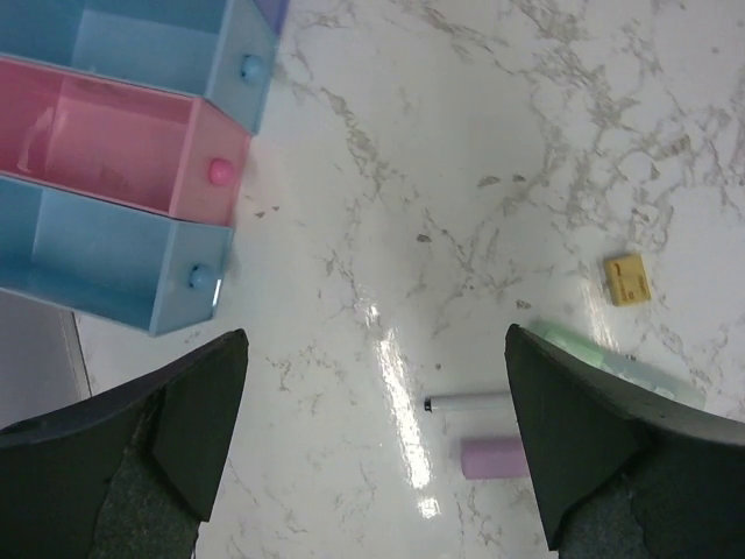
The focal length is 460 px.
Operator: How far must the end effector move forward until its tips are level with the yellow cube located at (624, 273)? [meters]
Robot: approx. 0.118m
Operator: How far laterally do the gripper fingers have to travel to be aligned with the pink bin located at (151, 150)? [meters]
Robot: 0.176m to the left
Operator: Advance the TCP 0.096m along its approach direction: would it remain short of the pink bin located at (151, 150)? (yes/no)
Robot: yes
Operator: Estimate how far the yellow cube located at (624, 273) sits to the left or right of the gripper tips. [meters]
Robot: 0.167m to the right
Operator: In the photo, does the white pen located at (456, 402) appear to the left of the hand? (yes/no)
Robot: no
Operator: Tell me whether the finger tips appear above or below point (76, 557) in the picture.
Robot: above
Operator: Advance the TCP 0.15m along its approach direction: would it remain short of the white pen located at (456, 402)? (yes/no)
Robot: no
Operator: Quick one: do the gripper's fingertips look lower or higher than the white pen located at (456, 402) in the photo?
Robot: higher
